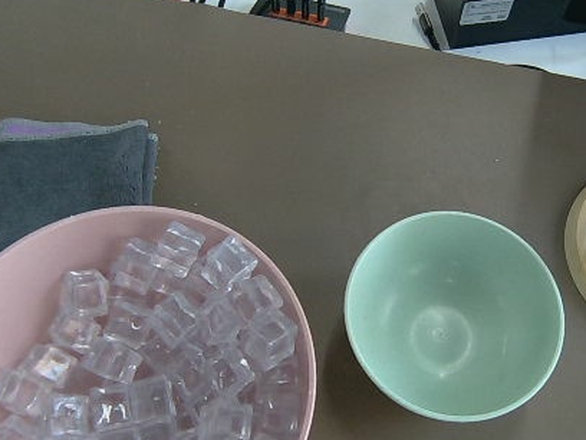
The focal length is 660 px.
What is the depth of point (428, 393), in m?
0.418
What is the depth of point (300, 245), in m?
0.477
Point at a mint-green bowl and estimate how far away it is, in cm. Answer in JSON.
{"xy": [453, 309], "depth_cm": 45.0}
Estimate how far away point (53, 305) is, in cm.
39.8
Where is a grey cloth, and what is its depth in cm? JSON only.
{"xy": [39, 173], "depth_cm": 47.5}
